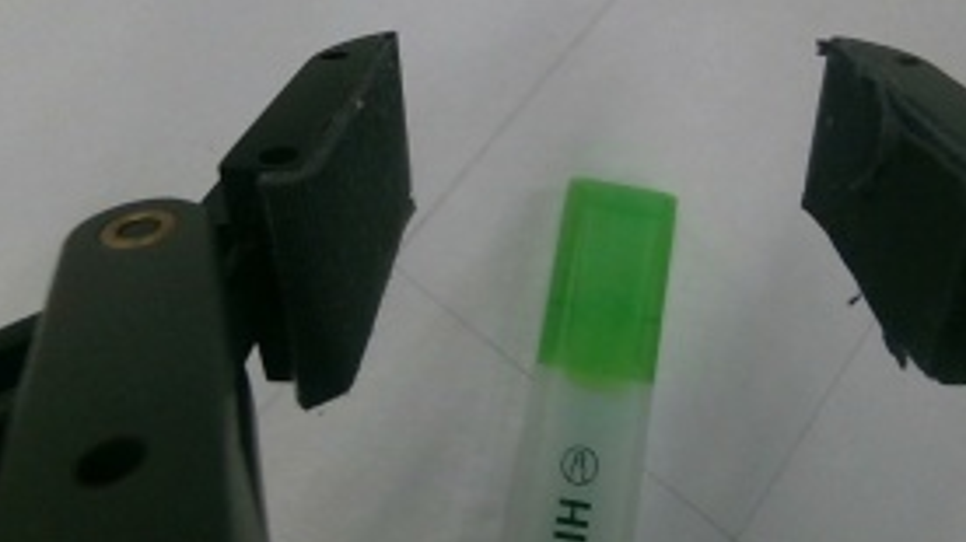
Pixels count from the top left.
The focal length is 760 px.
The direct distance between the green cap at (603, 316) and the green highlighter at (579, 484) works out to 3.2 cm.
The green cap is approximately 2.3 cm in width.
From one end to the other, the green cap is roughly 4.0 cm.
